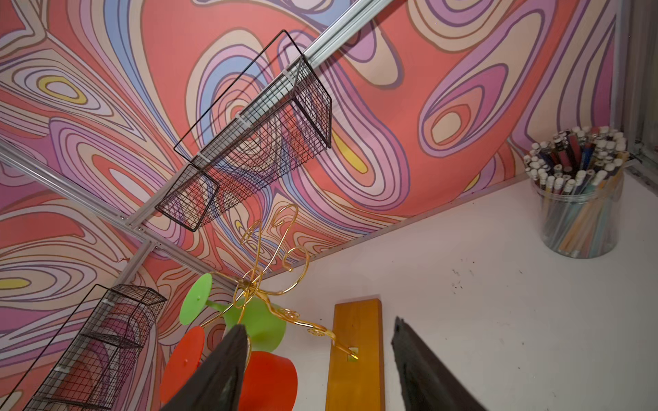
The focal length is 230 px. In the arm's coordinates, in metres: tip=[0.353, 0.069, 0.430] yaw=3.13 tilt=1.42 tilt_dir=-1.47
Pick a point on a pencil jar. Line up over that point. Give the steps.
Pencil jar: at (579, 220)
Where the gripper would land: below the picture
Offset right in the picture ≈ 0.231 m
Offset up in the picture ≈ 0.196 m
Picture right, in the arm's axes = (cos(yaw), sin(yaw)) = (cos(3.13), sin(3.13)) = (-1.000, 0.012)
Picture up, in the arm's axes = (-sin(yaw), cos(yaw)) = (-0.012, -1.000)
Move = offset right * picture right + offset up * picture up = 0.231 * (-1.000, 0.012) + 0.196 * (-0.012, -1.000) = (-0.233, -0.193) m
New position = tip + move = (0.353, 0.069) + (-0.233, -0.193) = (0.120, -0.124) m
Distance to move = sqrt((-0.233)^2 + (-0.193)^2) = 0.303 m
Lined up already (within 0.02 m)? 0.303 >= 0.02, so no
